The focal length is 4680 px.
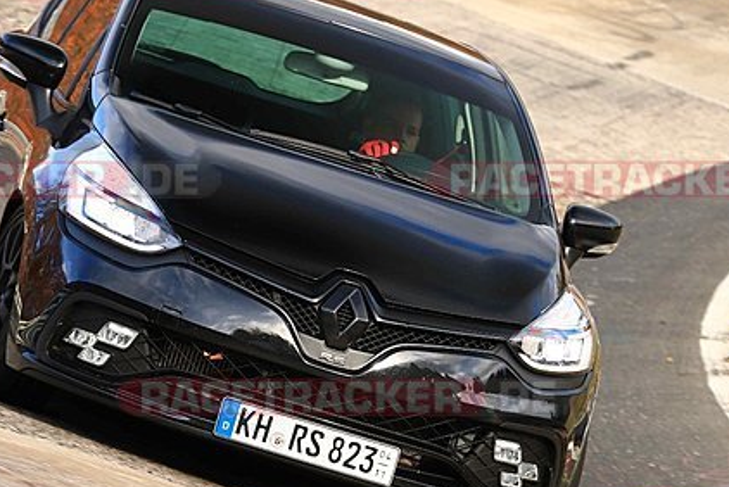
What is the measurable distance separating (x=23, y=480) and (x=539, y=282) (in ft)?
10.4

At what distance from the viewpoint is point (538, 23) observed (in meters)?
41.3

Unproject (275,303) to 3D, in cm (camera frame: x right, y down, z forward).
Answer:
(-28, 19, 1496)

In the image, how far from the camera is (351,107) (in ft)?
57.9

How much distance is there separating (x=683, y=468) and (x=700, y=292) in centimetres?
784

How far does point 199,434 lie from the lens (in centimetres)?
1501

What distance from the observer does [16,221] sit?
54.1ft

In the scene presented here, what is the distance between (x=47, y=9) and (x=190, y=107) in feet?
11.9

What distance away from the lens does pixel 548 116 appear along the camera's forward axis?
1422 inches

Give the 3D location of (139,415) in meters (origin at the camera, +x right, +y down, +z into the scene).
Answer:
(-0.73, 0.56, 15.16)

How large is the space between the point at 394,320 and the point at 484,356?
393 mm

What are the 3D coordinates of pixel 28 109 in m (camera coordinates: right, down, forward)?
(-1.27, -0.51, 17.73)

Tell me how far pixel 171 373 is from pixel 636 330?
11.0m

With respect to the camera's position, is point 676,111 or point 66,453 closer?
point 66,453

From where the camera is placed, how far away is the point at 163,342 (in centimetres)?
1505

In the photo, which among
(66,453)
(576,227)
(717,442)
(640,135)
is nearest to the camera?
(66,453)

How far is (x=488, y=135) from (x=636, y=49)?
76.0 ft

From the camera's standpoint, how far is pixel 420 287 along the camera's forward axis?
15.3m

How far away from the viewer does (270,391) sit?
14.9 metres

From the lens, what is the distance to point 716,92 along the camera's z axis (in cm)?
3964

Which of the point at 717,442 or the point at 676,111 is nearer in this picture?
the point at 717,442

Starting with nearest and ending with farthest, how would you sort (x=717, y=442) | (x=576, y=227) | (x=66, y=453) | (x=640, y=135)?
(x=66, y=453), (x=576, y=227), (x=717, y=442), (x=640, y=135)

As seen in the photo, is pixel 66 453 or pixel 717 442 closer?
pixel 66 453
